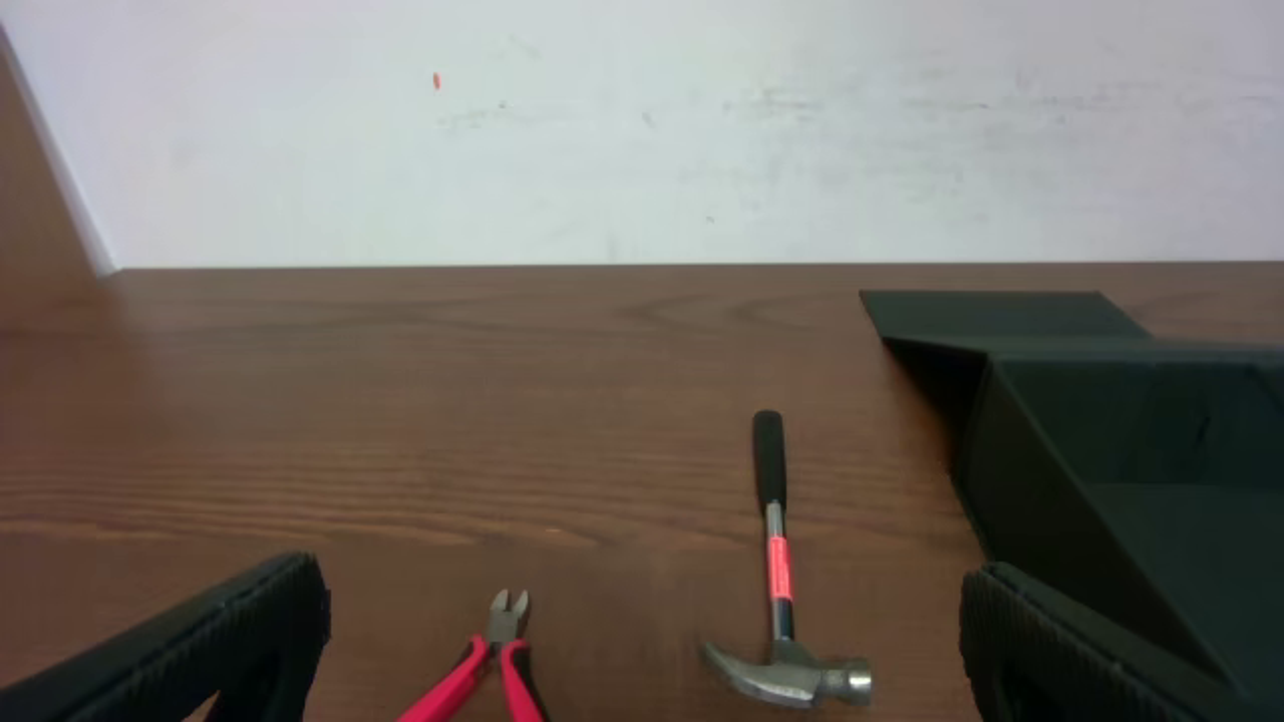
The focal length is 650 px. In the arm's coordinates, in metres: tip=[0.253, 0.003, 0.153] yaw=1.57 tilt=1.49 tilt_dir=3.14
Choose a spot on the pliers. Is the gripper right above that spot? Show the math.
Pliers: at (502, 642)
Going straight down, the gripper lands: below the image
Gap right in the image ≈ -0.062 m
Gap up in the image ≈ 0.106 m
Image right, in the arm's axes = (cos(yaw), sin(yaw)) = (cos(1.57), sin(1.57)) = (0.001, 1.000)
Image up, in the arm's axes = (-sin(yaw), cos(yaw)) = (-1.000, 0.001)
Move = gap right × image right + gap up × image up = -0.062 × (0.001, 1.000) + 0.106 × (-1.000, 0.001) = (-0.106, -0.062) m
Target = tip + move = (0.253, 0.003) + (-0.106, -0.062) = (0.147, -0.059) m
Distance to move = √((-0.106)² + (-0.062)²) = 0.123 m
Lined up (within 0.02 m)? 0.123 ≥ 0.02, so no
